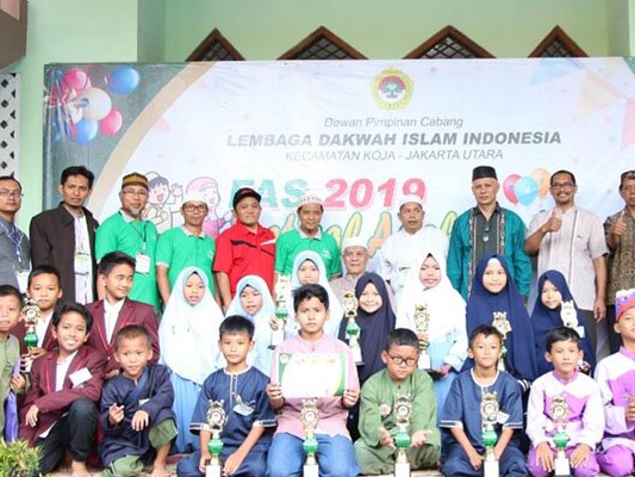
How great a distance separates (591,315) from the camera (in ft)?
23.7

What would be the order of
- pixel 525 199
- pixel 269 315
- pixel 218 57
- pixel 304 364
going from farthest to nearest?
pixel 218 57 → pixel 525 199 → pixel 269 315 → pixel 304 364

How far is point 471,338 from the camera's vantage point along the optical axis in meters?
5.65

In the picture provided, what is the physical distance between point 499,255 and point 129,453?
2.90 meters

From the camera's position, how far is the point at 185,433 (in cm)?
631

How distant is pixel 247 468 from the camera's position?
214 inches

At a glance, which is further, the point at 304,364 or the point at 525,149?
the point at 525,149

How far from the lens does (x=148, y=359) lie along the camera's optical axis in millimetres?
5834

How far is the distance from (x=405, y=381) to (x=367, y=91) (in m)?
3.19

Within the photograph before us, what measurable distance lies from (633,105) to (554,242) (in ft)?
4.85

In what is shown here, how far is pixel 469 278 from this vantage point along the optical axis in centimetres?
716

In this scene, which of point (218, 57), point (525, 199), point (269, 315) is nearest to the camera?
point (269, 315)

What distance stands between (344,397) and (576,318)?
1.58 meters

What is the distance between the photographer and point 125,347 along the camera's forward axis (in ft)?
18.7

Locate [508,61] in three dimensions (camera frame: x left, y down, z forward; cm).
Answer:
(-160, -149, 799)

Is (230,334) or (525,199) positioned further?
(525,199)

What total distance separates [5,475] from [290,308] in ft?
7.74

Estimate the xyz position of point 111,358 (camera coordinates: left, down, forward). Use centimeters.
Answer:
(129, 75, 606)

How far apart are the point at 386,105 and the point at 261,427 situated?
11.4ft

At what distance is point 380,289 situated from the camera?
20.8ft

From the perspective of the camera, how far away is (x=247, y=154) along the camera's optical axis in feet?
26.6

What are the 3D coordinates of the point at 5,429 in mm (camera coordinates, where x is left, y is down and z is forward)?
(1849, 1133, 5748)

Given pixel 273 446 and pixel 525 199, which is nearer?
pixel 273 446
